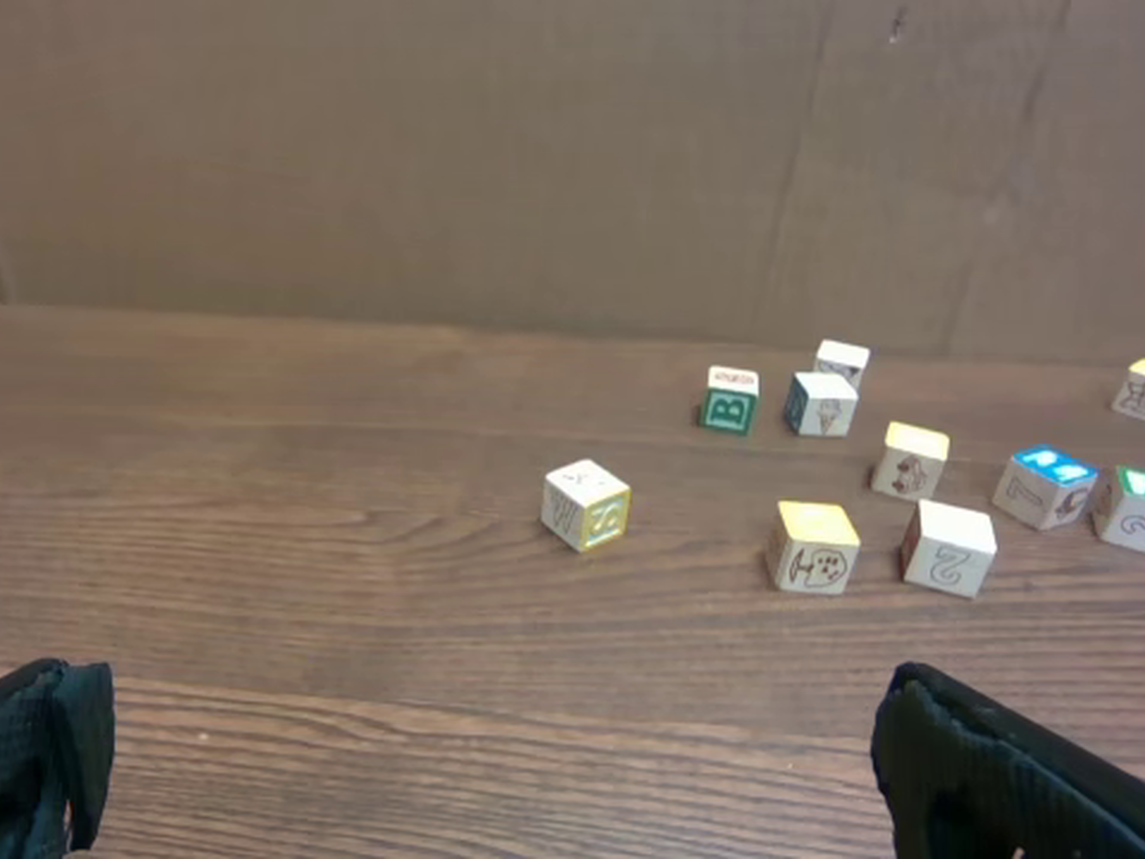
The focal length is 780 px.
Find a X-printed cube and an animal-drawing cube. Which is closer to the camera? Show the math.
X-printed cube: at (1046, 485), depth ≈ 39.8 cm
Animal-drawing cube: at (812, 545), depth ≈ 34.8 cm
Depths: 34.8 < 39.8
Closer to the camera: animal-drawing cube
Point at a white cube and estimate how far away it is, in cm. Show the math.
Pixel: (585, 511)
Opposite edges: (548, 475), (620, 533)
Apparent size = √((620 − 548)² + (533 − 475)²) = 92 px
True size ≈ 4.7 cm
Depth = focal length × true size ÷ apparent size = 780 × 4.7 ÷ 92 = 39.8 cm
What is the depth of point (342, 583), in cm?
36.0
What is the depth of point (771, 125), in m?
0.53
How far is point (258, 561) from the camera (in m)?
0.37
